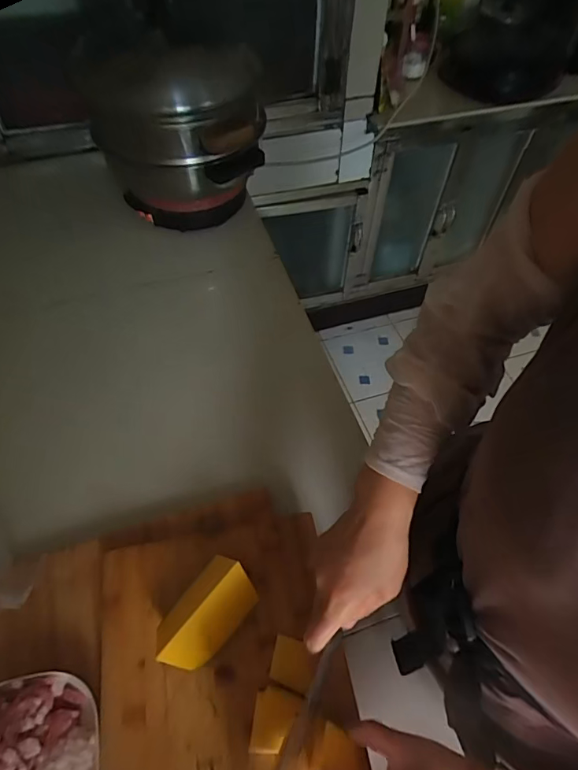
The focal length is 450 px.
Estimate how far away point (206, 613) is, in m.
0.420
